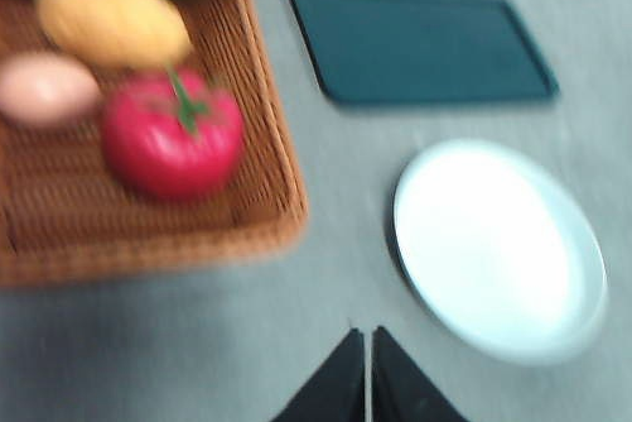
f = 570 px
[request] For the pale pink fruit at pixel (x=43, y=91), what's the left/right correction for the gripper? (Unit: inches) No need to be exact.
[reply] Left 8 in.
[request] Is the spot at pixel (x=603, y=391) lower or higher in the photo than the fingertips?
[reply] Lower.
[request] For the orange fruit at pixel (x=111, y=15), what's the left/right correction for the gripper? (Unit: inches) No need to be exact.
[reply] Left 6 in.
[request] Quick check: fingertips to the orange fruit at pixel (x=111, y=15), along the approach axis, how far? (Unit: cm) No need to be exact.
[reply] Approximately 28 cm.
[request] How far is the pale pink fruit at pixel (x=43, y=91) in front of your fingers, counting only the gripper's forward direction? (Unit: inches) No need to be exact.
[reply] Approximately 10 in.
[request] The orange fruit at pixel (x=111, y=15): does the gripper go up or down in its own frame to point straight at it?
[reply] Up.
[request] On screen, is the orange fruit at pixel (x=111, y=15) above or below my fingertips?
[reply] Above.
